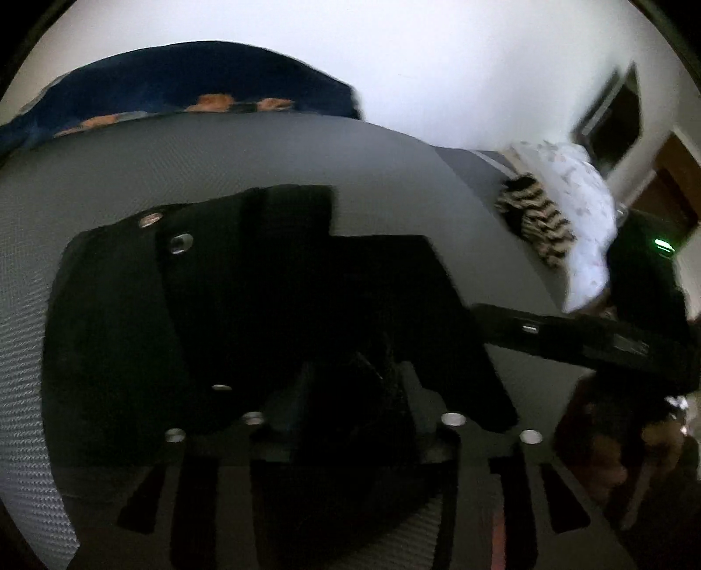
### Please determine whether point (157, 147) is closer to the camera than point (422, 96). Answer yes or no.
Yes

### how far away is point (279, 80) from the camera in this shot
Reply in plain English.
Point (279, 80) has a depth from the camera of 31.1 centimeters.

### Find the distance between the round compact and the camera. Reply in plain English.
There isn't a round compact in this view.

